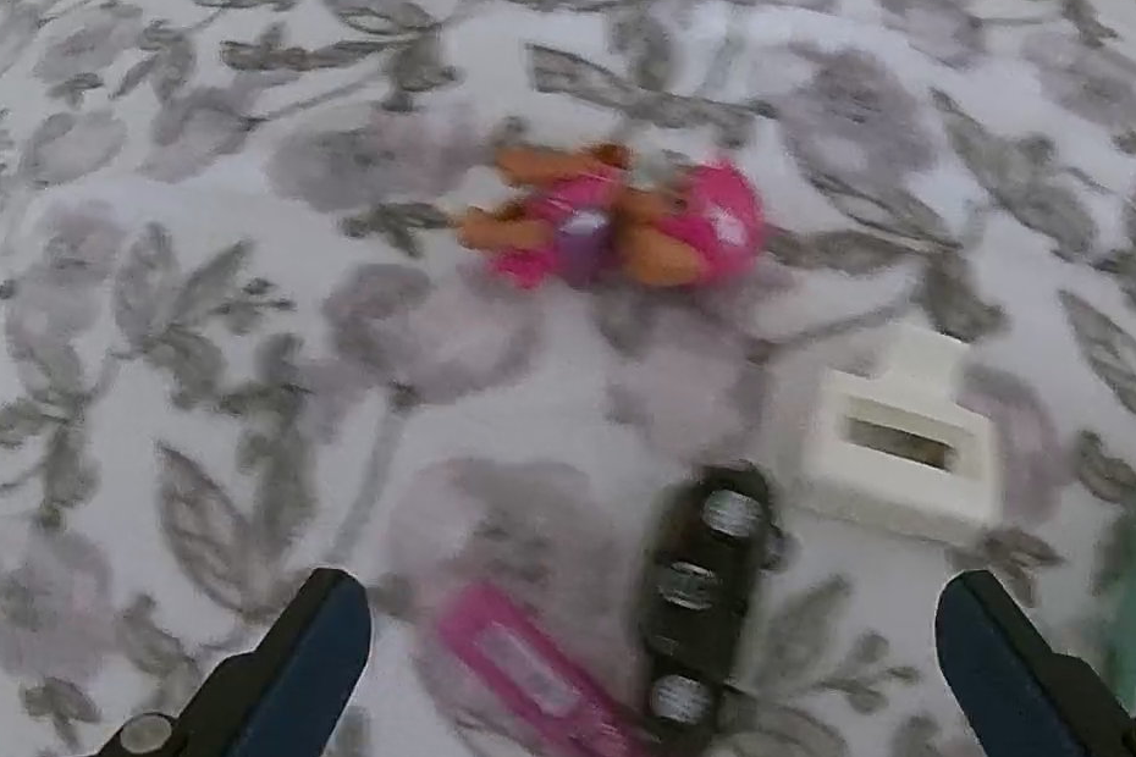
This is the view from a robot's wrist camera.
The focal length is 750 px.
In the real world, how wide is the black toy car? A rough figure will do.
26 mm
What depth would a depth sensor at the camera report for the floral-patterned bed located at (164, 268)? A rough figure will do.
The depth is 223 mm.
Give the 3D distance separating the flat pink rectangular case located at (567, 707) and the white plastic clip-like holder located at (903, 445). A rough figure will do.
About 107 mm apart.
